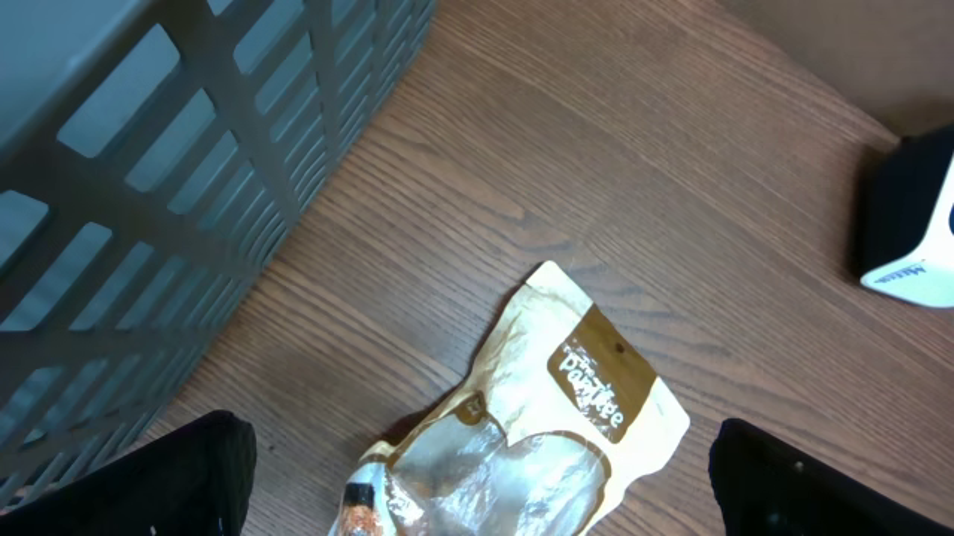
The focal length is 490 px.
> Does the grey basket at pixel (176,139) have to move left or right to be centred horizontally in the picture?
Right.
> Does the grey basket at pixel (176,139) need to move down or up in the image so that it reaches the snack bag at pixel (561,422)?
Down.
> As pictured, is the snack bag at pixel (561,422) to the right or the left of the gripper fingers?
Right.
> Depth check: is the snack bag at pixel (561,422) closer to or farther from the camera than the grey basket at pixel (176,139) is? Answer closer or farther.
Farther.
